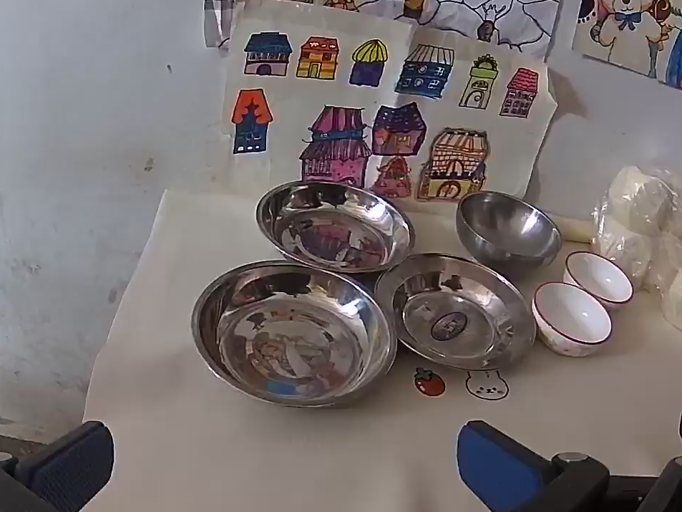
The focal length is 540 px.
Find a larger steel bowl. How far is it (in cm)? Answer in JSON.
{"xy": [328, 225], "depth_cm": 56.9}
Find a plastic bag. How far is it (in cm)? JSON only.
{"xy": [666, 225], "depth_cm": 49.9}
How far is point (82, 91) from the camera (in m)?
0.55
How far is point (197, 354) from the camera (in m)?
0.43
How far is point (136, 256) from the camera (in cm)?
69.8
